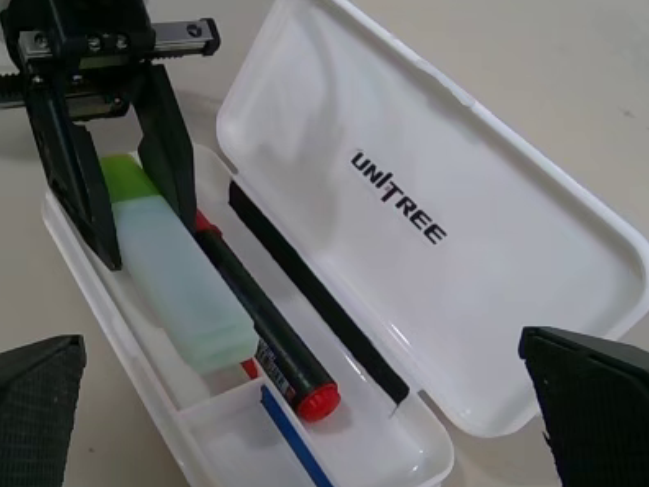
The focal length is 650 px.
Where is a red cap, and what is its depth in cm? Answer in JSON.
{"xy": [322, 400], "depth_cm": 23.8}
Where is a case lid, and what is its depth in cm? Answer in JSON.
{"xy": [449, 236], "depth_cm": 24.0}
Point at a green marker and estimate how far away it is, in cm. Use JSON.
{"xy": [205, 322], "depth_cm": 22.0}
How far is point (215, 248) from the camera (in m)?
0.272
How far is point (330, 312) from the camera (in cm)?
27.5
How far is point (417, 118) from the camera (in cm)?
24.4
